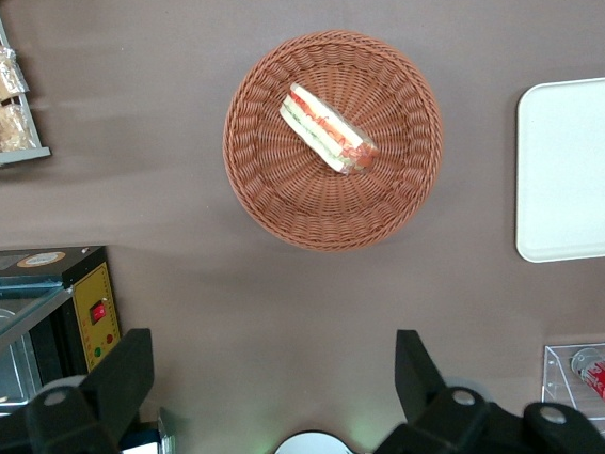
Q: If the tray near (580, 182) were slid sideways to the nearer side edge of the photo, which edge would it reach, right or left?
A: Right.
Q: Rotating the image by a half turn, which half holds the tray near (580, 182), left or right?
A: Left.
